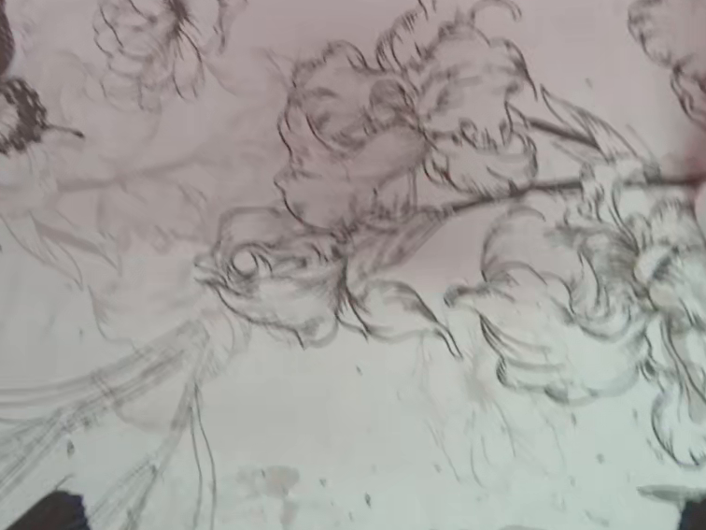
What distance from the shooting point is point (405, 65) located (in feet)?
0.724

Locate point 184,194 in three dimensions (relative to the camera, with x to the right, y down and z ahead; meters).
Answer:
(-0.059, -0.024, 0.224)

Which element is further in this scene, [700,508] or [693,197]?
[693,197]

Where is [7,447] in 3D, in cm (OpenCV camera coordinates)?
(-11.3, 5.4, 22.2)

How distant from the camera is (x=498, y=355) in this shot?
0.211 m

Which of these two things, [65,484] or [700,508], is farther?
[65,484]

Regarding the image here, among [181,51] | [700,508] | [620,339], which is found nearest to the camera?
[700,508]

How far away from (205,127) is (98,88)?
4.3 centimetres

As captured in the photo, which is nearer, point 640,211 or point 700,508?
point 700,508

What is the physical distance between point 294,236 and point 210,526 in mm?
90

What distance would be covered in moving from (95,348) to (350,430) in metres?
0.089

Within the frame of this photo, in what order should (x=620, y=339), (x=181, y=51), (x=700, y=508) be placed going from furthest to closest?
(x=181, y=51) → (x=620, y=339) → (x=700, y=508)

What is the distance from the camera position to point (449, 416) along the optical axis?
21.1cm

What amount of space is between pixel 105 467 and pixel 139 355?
0.112ft

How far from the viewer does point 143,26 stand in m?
0.230

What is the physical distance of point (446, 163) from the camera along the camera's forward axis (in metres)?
0.217

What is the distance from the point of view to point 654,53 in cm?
21.3

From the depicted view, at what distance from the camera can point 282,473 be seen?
8.41 inches

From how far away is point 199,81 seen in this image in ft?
0.744

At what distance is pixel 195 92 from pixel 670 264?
0.576 feet

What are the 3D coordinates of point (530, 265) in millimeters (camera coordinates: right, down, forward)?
(60, -1, 212)

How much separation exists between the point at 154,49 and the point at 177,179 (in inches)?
1.87

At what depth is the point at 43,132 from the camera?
0.230 meters
